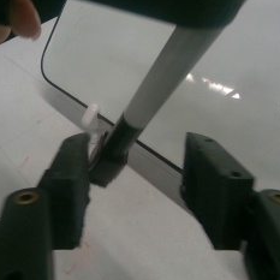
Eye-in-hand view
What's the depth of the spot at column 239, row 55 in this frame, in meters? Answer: 0.173 m
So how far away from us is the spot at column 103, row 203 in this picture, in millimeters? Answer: 206 mm
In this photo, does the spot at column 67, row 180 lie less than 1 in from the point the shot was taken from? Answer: no
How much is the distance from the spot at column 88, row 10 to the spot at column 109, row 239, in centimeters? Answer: 21.8 cm
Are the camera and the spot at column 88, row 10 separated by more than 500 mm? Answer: no
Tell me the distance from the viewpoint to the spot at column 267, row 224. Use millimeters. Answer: 64 mm
